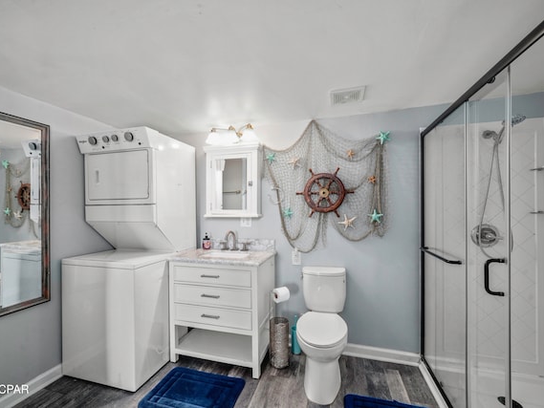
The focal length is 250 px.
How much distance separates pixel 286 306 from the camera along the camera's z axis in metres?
2.52

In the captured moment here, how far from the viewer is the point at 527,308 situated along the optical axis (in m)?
1.37

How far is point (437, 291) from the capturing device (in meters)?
1.96

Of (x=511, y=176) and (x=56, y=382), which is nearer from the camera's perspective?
(x=511, y=176)

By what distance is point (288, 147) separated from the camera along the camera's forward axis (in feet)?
8.36

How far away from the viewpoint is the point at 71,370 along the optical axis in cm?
198

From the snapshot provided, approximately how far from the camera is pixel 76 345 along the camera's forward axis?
6.45 feet

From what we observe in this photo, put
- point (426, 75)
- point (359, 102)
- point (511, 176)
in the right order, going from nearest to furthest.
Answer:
1. point (511, 176)
2. point (426, 75)
3. point (359, 102)

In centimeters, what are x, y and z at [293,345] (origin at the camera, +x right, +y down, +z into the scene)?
(20, 131, 235)

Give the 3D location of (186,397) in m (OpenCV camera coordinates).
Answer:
(-0.60, 1.37, 1.77)

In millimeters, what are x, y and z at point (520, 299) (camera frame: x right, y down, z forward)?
(1263, 487, 1321)

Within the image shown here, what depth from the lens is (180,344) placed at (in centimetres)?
229

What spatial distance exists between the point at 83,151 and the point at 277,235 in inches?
76.2

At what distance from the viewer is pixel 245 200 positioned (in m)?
2.60

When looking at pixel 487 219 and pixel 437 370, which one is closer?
pixel 487 219

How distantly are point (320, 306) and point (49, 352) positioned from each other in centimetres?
221

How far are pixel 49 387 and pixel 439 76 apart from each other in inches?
142

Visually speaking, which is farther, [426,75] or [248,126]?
[248,126]

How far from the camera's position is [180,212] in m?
2.46

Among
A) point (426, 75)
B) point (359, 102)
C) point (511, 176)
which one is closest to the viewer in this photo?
point (511, 176)

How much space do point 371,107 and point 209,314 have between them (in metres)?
2.26

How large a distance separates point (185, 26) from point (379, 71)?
118 cm

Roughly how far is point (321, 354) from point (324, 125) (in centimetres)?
195
